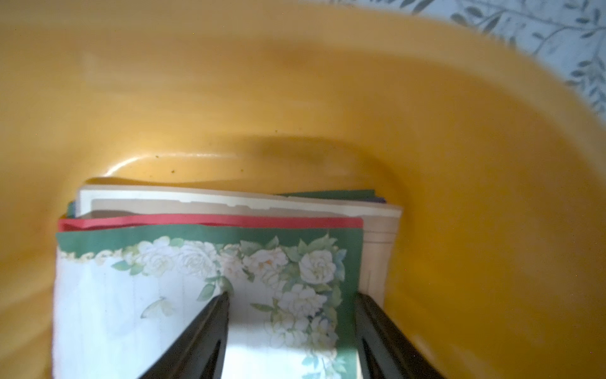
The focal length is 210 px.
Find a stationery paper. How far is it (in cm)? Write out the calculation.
Location: (139, 278)
Edge pixels: (55, 301), (353, 301)
Span in pixels = 353 - 55 = 298 px
Actual span: about 12.1 cm
Depth = focal length * actual span / span in pixels = 210 * 12.1 / 298 = 8.5 cm
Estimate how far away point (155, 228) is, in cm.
8.4
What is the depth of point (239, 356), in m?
0.088
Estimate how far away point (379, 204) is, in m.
0.089
